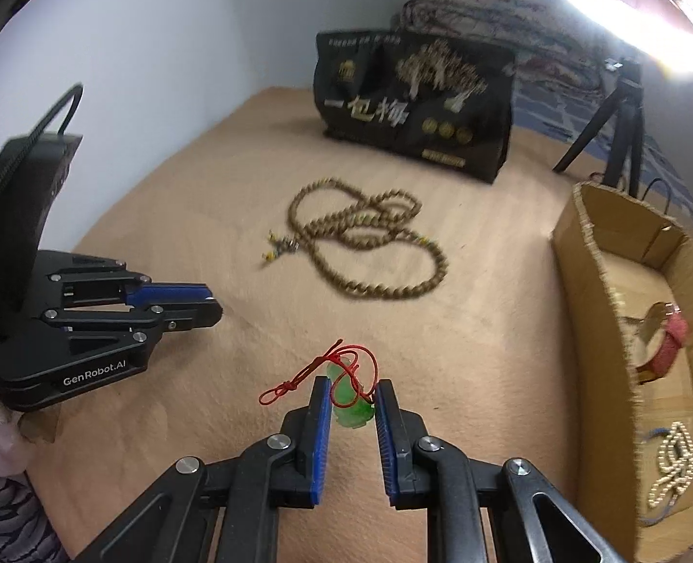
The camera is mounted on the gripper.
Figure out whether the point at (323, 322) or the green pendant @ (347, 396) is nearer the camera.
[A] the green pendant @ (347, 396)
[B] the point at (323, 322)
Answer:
A
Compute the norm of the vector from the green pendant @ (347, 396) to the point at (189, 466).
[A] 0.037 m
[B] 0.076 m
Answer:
B
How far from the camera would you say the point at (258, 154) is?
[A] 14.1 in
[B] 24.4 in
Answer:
A
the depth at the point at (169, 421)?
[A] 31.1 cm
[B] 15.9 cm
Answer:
B
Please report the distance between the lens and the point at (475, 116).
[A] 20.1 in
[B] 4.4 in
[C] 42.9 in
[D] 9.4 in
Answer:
D
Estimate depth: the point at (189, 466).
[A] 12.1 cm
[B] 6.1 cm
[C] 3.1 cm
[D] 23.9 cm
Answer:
B
